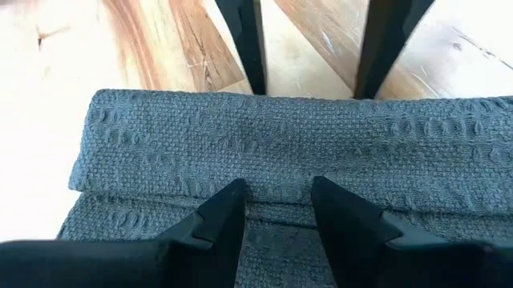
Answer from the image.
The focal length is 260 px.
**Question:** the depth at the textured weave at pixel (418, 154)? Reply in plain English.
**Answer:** Close to 108 mm.

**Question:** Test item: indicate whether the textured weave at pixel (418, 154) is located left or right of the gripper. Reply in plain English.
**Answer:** I'd say right.

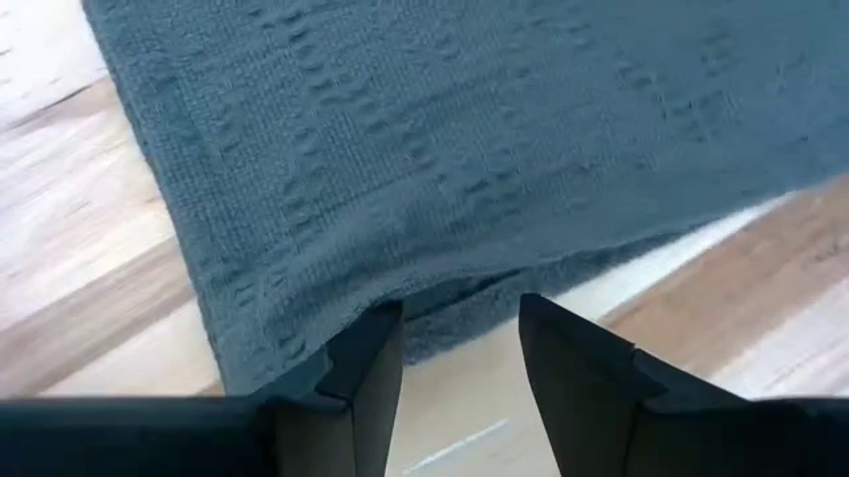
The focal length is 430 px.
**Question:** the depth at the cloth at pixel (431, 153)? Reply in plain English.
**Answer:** Close to 131 mm.

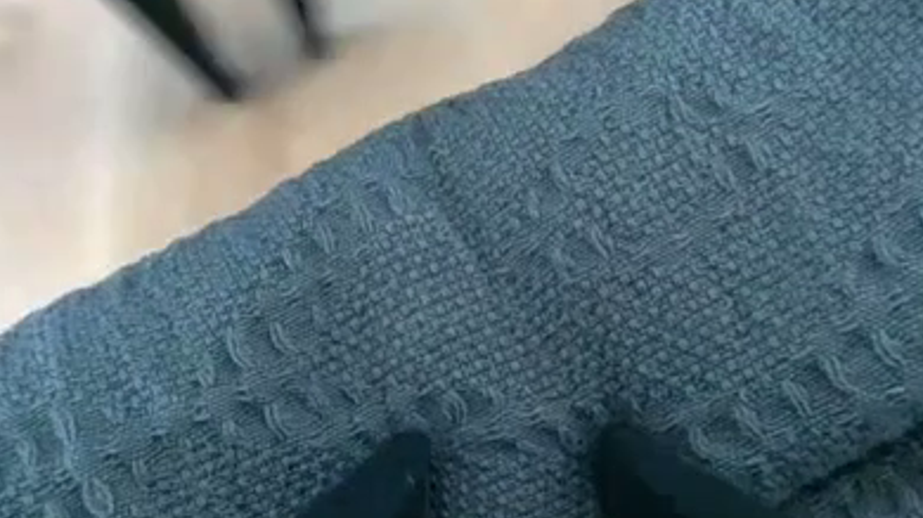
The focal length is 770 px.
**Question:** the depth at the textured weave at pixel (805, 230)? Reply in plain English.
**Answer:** Close to 108 mm.

